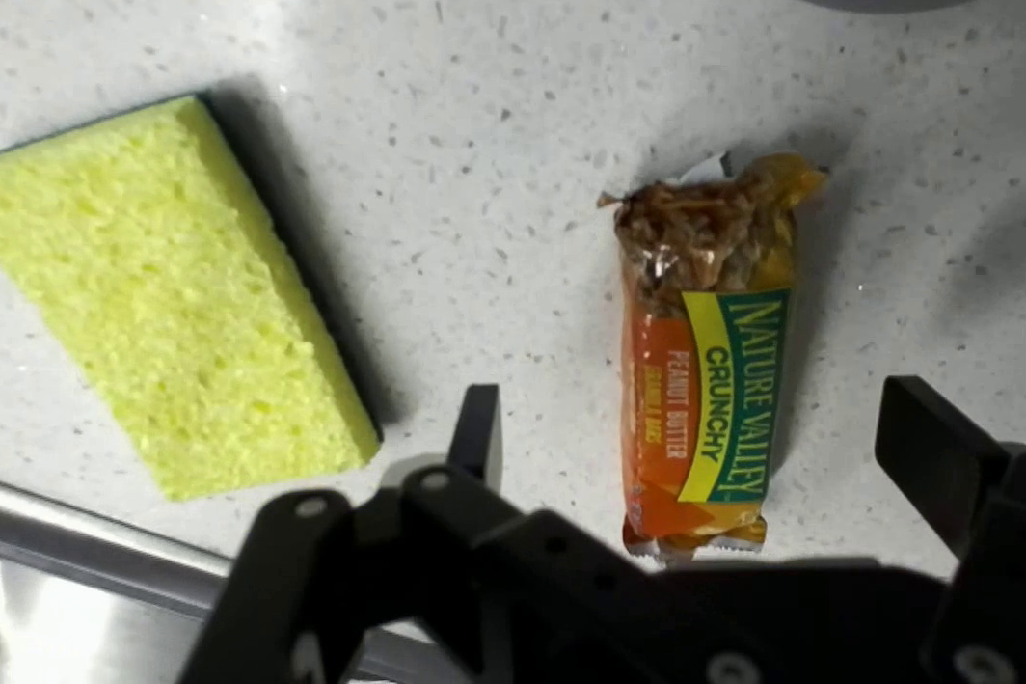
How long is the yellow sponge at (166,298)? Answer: about 10.7 centimetres
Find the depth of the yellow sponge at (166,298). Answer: about 18.3 centimetres
